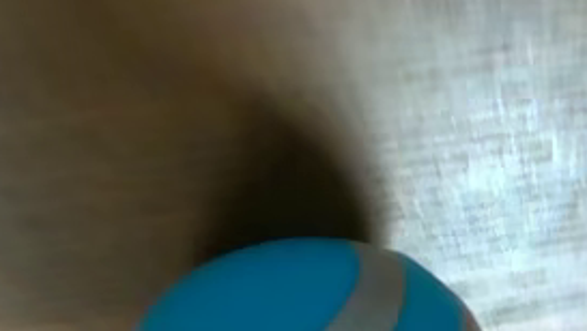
Prompt: What's the depth of point (493, 185) in this frame in cm? No need to be exact.
Response: 11 centimetres

Prompt: Camera distance of point (315, 65) in cm? No need to be exact.
Response: 9 centimetres

Prompt: Give the 3D distance separating point (390, 9) and point (315, 65). I need it in cm. No need to be exact.
Response: 1 centimetre

Prompt: depth from camera for point (390, 9)
I need it in cm. No need to be exact.
Response: 9 centimetres

Prompt: Please tell me the depth of point (310, 97) as seen from the camera. I need it in cm. No need to be exact.
Response: 10 centimetres

